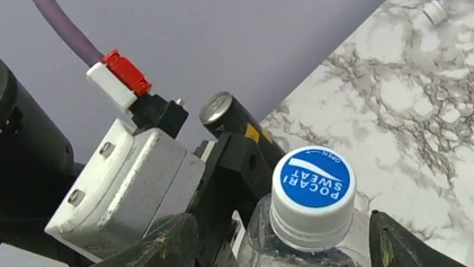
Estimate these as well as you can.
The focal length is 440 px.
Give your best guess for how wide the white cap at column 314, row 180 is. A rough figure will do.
Width-wise, the white cap at column 314, row 180 comes in at 3 centimeters.

